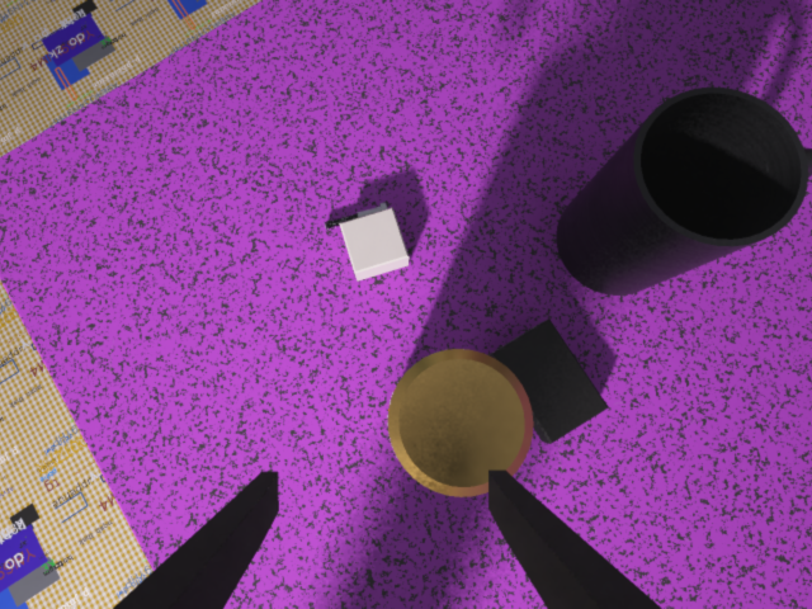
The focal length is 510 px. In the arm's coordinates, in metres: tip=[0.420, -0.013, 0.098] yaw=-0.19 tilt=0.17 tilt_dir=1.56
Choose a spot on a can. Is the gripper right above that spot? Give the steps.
Can: pixel (459, 421)
Where the gripper would land: (390, 441)
Gap right in the picture ~ 0.026 m
Gap up in the picture ~ 0.019 m
Picture right, in the arm's axes = (cos(yaw), sin(yaw)) = (cos(-0.19), sin(-0.19)) = (0.982, -0.189)
Picture up, in the arm's axes = (-sin(yaw), cos(yaw)) = (0.189, 0.982)
Move = gap right * picture right + gap up * picture up = 0.026 * (0.982, -0.189) + 0.019 * (0.189, 0.982) = (0.029, 0.014) m
Goal = tip + move = (0.420, -0.013) + (0.029, 0.014) = (0.449, 0.001) m
Length of the move = sqrt(0.029**2 + 0.014**2) = 0.032 m
Lined up (within 0.02 m)? 0.032 >= 0.02, so no
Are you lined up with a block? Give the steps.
Block: pixel (551, 381)
Where the gripper would land: (390, 441)
Gap right in the picture ~ 0.092 m
Gap up in the picture ~ 0.036 m
Picture right, in the arm's axes = (cos(yaw), sin(yaw)) = (cos(-0.19), sin(-0.19)) = (0.982, -0.189)
Picture up, in the arm's axes = (-sin(yaw), cos(yaw)) = (0.189, 0.982)
Move = gap right * picture right + gap up * picture up = 0.092 * (0.982, -0.189) + 0.036 * (0.189, 0.982) = (0.097, 0.018) m
Goal = tip + move = (0.420, -0.013) + (0.097, 0.018) = (0.517, 0.005) m
Length of the move = sqrt(0.097**2 + 0.018**2) = 0.099 m
Lined up (within 0.02 m)? 0.099 >= 0.02, so no
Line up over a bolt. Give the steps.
Bolt: pixel (355, 215)
Where the gripper would land: (390, 441)
Gap right in the picture ~ -0.021 m
Gap up in the picture ~ 0.143 m
Picture right, in the arm's axes = (cos(yaw), sin(yaw)) = (cos(-0.19), sin(-0.19)) = (0.982, -0.189)
Picture up, in the arm's axes = (-sin(yaw), cos(yaw)) = (0.189, 0.982)
Move = gap right * picture right + gap up * picture up = -0.021 * (0.982, -0.189) + 0.143 * (0.189, 0.982) = (0.006, 0.144) m
Goal = tip + move = (0.420, -0.013) + (0.006, 0.144) = (0.426, 0.131) m
Length of the move = sqrt(0.006**2 + 0.144**2) = 0.144 m
Lined up to begin with (within 0.02 m)? 0.144 >= 0.02, so no
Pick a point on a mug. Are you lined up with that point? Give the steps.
Mug: pixel (697, 182)
Where the gripper would land: (390, 441)
Gap right in the picture ~ 0.171 m
Gap up in the picture ~ 0.144 m
Picture right, in the arm's axes = (cos(yaw), sin(yaw)) = (cos(-0.19), sin(-0.19)) = (0.982, -0.189)
Picture up, in the arm's axes = (-sin(yaw), cos(yaw)) = (0.189, 0.982)
Move = gap right * picture right + gap up * picture up = 0.171 * (0.982, -0.189) + 0.144 * (0.189, 0.982) = (0.195, 0.109) m
Goal = tip + move = (0.420, -0.013) + (0.195, 0.109) = (0.615, 0.096) m
Length of the move = sqrt(0.195**2 + 0.109**2) = 0.223 m
Lined up (within 0.02 m)? 0.223 >= 0.02, so no
